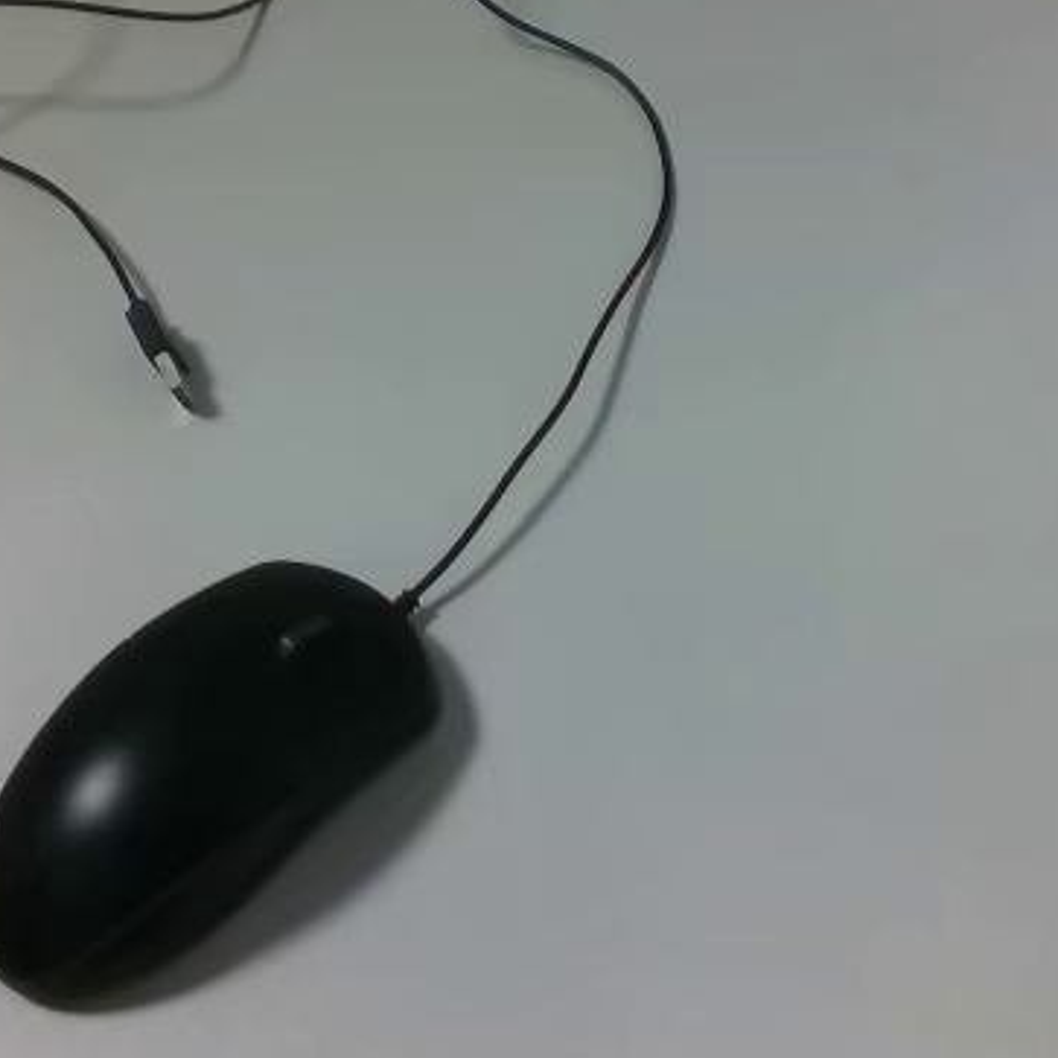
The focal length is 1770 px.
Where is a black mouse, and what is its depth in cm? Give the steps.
Pixel: (214, 776)
Edges: (99, 666), (281, 867)
Apparent span = √((281 - 99)² + (867 - 666)²) = 271 px
Physical span ≈ 5.8 cm
Depth = focal length × physical span / apparent span = 1770 × 5.8 / 271 = 37.9 cm
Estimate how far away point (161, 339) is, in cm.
47.7
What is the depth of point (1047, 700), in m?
0.41
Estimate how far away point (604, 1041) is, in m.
0.37
